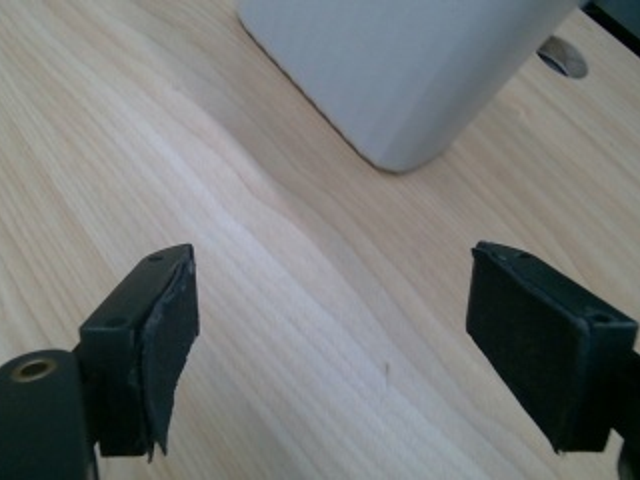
Between the point at (129, 243) and the point at (635, 381), the nearer to the camera turns out to be the point at (635, 381).
The point at (441, 331) has a depth from the camera of 19.6 centimeters.
Of the point at (429, 193) and the point at (173, 133), the shallower in depth is the point at (173, 133).
The range from the camera to the point at (229, 85) is 22.6 centimeters.
The distance from the camera to the point at (465, 207) is 23.7 centimeters.
The estimated distance from the point at (229, 85) to the point at (465, 207) is 14.1 centimeters.
